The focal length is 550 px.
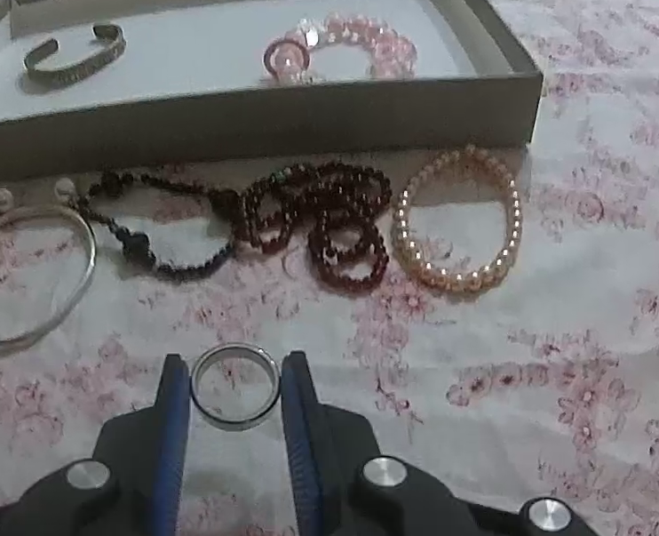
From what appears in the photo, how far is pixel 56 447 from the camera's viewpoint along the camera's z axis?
141 millimetres

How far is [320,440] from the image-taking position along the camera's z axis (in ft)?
0.289

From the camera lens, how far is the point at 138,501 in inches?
2.79

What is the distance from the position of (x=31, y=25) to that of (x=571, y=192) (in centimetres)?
38.0

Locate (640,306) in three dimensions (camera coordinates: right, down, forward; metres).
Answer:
(0.111, 0.014, 0.170)

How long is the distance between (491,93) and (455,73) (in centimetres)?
6.8

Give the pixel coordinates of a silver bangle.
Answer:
[17, 284]

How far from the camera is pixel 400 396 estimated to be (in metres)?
0.153

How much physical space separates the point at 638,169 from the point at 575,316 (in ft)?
0.316

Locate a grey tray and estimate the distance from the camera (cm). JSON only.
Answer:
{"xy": [202, 137], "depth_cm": 21.4}

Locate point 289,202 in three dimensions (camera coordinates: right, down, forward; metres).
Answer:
(-0.015, -0.025, 0.203)

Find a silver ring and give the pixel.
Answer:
(234,386)

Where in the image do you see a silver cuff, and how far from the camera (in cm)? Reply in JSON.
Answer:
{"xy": [75, 62], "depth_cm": 27.6}

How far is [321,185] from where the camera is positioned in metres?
0.209

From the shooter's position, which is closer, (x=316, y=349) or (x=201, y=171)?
(x=316, y=349)

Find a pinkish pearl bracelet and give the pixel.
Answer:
(458, 231)

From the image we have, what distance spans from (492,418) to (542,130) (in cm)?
14.7

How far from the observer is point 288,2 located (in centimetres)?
33.6

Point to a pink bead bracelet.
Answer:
(345,49)

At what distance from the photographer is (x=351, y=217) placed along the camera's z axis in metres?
0.197

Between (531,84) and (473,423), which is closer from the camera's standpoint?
(473,423)

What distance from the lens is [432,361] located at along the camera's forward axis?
161 mm
